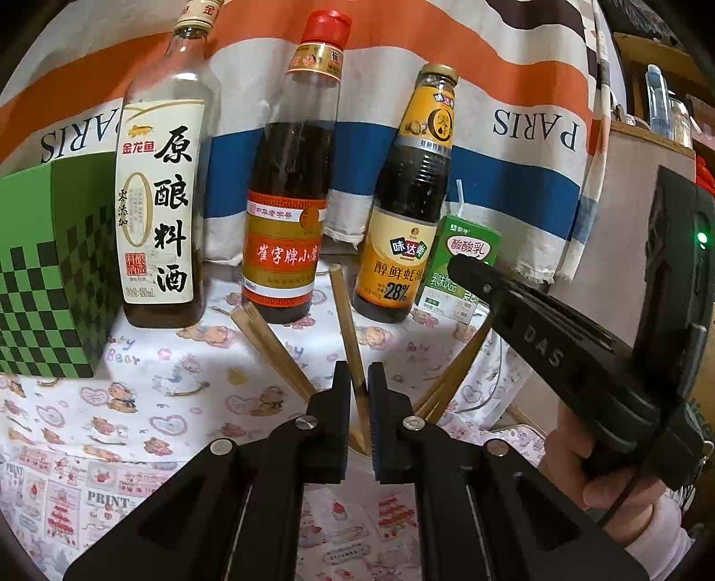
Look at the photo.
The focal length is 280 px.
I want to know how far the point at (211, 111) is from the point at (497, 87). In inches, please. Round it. 12 inches.
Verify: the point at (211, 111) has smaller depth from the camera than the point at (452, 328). Yes.
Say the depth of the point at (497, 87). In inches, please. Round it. 9 inches.
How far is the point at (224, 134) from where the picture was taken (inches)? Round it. 6 inches.
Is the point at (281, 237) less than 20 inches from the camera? Yes.
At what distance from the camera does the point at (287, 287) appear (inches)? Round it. 8 inches.
